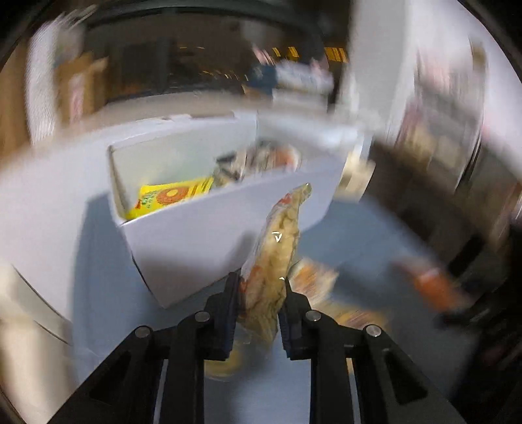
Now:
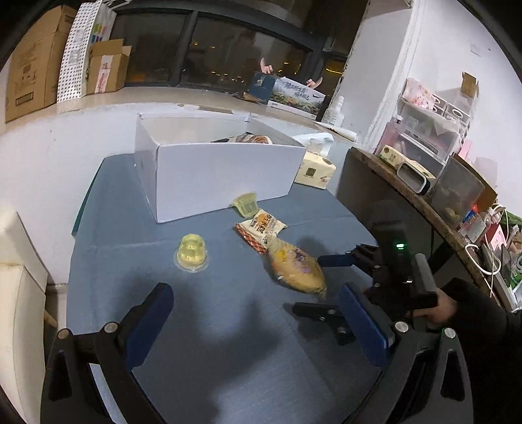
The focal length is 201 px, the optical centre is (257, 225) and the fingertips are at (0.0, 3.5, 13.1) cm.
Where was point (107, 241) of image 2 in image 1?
[105, 344]
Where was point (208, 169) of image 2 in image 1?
[210, 227]
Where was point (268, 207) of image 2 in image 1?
[308, 246]
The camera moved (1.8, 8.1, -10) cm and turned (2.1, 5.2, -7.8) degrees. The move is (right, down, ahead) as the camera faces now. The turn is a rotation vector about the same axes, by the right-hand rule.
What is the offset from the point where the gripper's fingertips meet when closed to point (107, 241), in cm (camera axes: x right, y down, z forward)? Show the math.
In image 1: (105, 344)
Lens distortion: too large to triangulate
Depth: about 21.4 cm
Right of the camera: about -20.2 cm
Down from the camera: about 2.1 cm
Offset = (right, down, depth) - fingertips = (-20.2, 2.1, 21.4) - (0.0, 3.5, 13.1) = (-20.2, -1.4, 8.3) cm
Between the fingers? no
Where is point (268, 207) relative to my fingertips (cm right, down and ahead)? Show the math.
In image 1: (308, 246)
Lens distortion: small
Without the rotation = (308, 246) rotated by (-2.1, -5.2, 7.8) degrees = (285, 258)
Shift in y = 258 - 207 = 51 px
Pixels from centre = 258 - 225 = 33 px
Depth = (focal length * move down - pixels from centre * move ahead) / shift = (201 * 8.1 - 33 * (-10)) / 51 = (1628.1 - (-330)) / 51 = 1958.1 / 51 = 38.4 cm
Right of the camera = (x - centre x) * depth / focal length = (268 - 257) * 38.4 / 201 = 2.1 cm
Down from the camera = (y - centre y) * depth / focal length = (207 - 225) * 38.4 / 201 = -3.4 cm
Offset = (right, down, depth) - fingertips = (2.1, -3.4, 38.4) - (0.0, 3.5, 13.1) = (2.1, -6.9, 25.3) cm
Between the fingers? no
